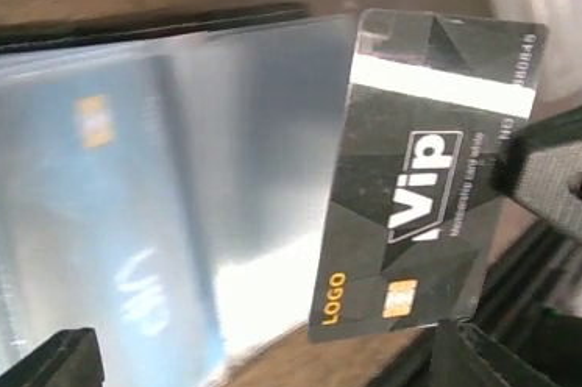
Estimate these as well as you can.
Q1. Please say distance from gripper finger tip until the blue credit card at pixel (94, 244).
A1. About 5.3 centimeters.

